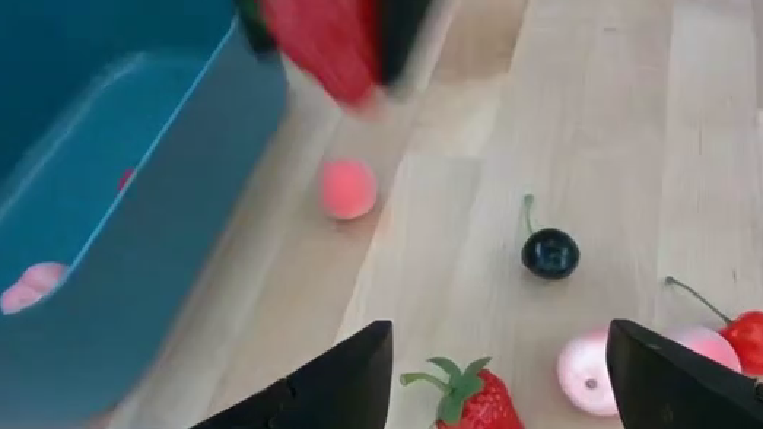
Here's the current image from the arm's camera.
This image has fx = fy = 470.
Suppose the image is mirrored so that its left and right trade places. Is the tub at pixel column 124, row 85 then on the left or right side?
right
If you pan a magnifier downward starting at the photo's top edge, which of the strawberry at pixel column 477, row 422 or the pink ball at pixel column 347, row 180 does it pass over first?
the pink ball
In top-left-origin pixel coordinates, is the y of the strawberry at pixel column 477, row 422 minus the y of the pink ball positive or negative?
positive
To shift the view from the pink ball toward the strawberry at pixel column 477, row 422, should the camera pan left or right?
right
